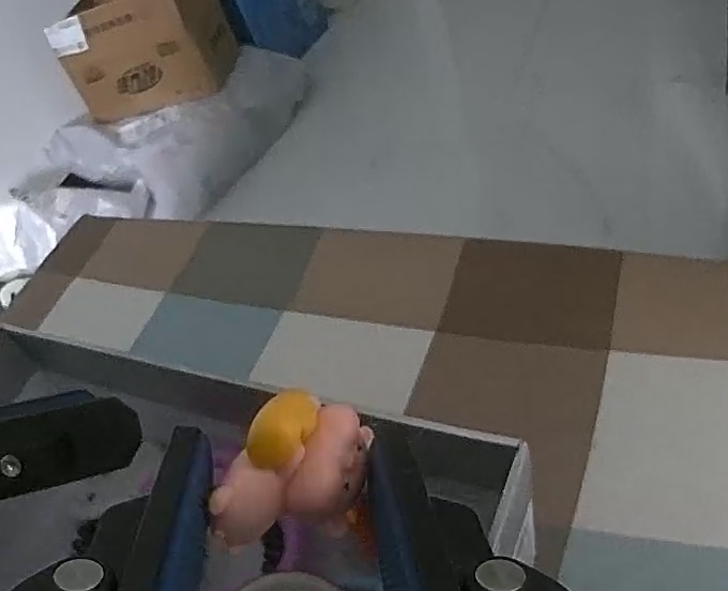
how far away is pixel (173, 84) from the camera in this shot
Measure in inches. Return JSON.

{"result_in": 40.6}

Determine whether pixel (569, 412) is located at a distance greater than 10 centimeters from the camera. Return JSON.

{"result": true}

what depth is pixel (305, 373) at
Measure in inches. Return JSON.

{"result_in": 9.4}

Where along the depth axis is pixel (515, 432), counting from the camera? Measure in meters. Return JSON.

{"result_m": 0.200}

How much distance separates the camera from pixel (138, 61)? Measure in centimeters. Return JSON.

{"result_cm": 100.1}

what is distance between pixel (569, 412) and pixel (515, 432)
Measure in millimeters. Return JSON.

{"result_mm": 18}

